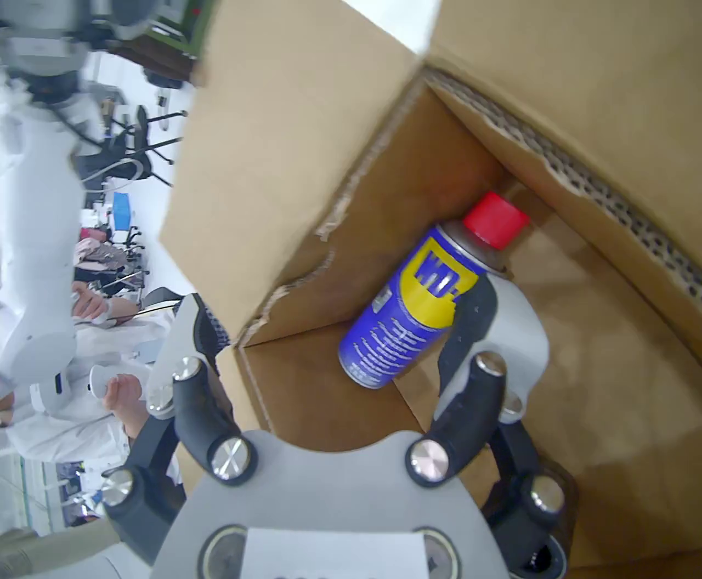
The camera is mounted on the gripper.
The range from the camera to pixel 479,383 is 70 mm.
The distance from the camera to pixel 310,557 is 43 mm.
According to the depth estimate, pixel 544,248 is 191 mm from the camera.
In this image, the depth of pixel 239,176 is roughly 159 mm.
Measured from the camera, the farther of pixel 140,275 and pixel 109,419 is pixel 140,275.
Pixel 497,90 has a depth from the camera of 73 mm.
